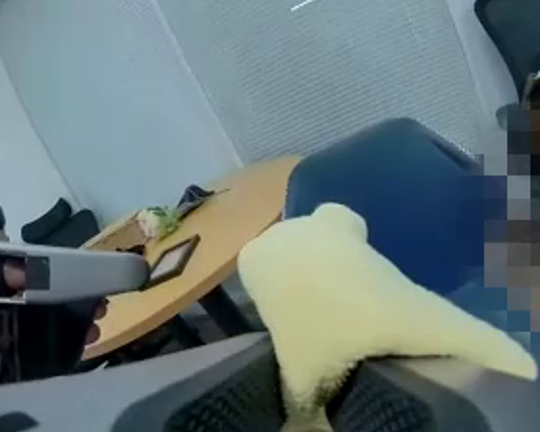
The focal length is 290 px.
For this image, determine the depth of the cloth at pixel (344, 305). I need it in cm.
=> approx. 9.3 cm
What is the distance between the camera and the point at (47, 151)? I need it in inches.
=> approx. 58.9 in
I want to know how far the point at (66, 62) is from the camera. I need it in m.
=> approx. 1.222 m
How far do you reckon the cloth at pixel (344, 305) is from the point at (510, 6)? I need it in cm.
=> approx. 123.9 cm
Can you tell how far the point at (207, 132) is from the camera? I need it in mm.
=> approx. 1239 mm
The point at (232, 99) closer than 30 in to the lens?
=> no
